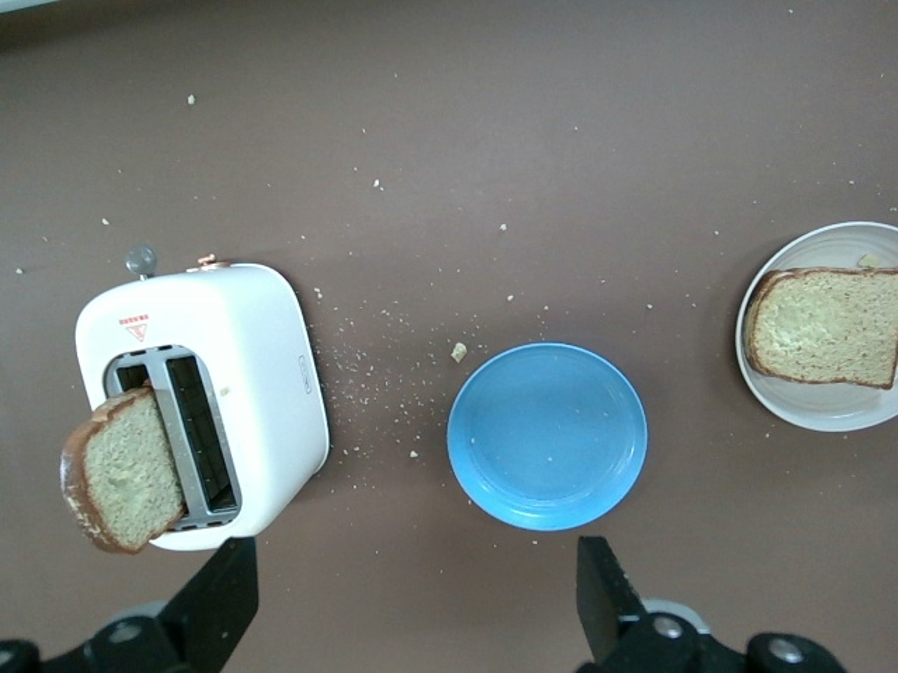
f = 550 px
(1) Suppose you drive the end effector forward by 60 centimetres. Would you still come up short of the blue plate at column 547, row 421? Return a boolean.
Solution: False
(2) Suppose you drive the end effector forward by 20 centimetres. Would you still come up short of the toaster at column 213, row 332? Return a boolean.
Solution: True
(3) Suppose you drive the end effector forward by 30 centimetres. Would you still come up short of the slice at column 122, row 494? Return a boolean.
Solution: False
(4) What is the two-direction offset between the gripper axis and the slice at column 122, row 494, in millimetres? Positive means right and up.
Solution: (-226, -65)
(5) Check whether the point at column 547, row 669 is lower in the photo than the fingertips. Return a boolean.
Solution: True
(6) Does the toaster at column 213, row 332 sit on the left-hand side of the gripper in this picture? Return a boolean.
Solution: True
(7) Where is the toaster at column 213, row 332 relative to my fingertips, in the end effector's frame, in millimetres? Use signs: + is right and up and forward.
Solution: (-170, 48, 246)
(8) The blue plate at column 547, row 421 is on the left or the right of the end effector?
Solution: right
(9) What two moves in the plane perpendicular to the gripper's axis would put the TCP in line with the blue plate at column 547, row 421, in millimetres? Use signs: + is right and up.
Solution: (106, -52)
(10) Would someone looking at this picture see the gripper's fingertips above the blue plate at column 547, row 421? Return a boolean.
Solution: False
